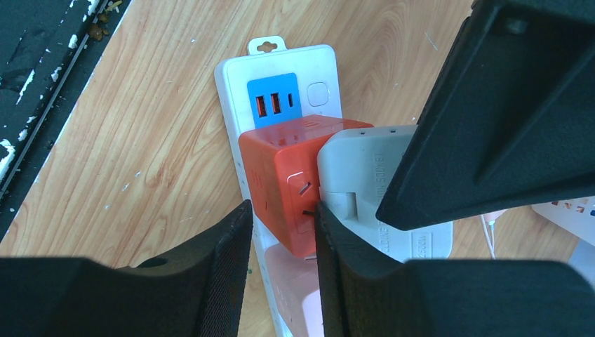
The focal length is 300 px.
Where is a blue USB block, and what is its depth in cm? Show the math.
Position in the image: (273, 91)
Edges: (251, 105), (299, 95)
Span in pixels = sqrt((299 - 251)^2 + (105 - 95)^2) = 49 px
Actual span ≈ 3.2 cm
Distance = focal length * actual span / span in pixels = 300 * 3.2 / 49 = 19.6 cm
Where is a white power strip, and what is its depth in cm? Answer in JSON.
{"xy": [309, 61], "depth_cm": 19.6}
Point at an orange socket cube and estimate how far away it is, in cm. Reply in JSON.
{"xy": [279, 147], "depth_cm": 13.8}
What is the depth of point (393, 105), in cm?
27.3
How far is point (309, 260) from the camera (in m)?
0.190
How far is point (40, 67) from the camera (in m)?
0.162
